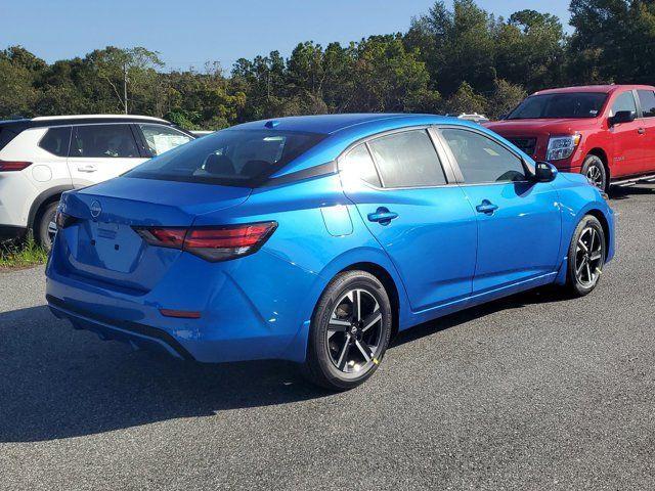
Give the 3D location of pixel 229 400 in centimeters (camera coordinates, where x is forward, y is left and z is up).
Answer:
(440, 56, -89)

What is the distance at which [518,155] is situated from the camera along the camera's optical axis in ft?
19.4

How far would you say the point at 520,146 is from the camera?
11.2 metres

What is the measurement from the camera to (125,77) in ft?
220

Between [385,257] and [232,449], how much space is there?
4.83 feet

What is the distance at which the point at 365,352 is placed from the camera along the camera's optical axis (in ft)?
15.0

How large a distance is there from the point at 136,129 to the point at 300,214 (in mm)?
6164

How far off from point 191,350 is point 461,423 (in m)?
1.45

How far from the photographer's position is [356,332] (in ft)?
14.8

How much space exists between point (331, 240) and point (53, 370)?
2.05 m

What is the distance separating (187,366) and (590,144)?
325 inches

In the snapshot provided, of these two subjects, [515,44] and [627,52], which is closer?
[627,52]

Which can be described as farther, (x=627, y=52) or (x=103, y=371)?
(x=627, y=52)

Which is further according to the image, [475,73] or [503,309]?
[475,73]

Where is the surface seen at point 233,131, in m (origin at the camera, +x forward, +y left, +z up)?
(5.30, 0.65, 0.79)

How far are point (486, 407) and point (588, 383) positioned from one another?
775mm

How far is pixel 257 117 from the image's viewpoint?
63.6 m

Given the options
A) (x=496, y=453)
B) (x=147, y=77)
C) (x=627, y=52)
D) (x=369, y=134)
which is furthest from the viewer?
(x=147, y=77)

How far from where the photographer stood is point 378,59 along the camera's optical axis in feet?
217

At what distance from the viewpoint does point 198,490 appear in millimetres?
3354

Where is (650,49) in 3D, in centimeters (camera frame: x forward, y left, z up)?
(5131, -2155, 1308)

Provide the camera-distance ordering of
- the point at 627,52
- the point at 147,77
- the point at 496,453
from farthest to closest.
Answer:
the point at 147,77
the point at 627,52
the point at 496,453

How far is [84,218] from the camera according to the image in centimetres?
443
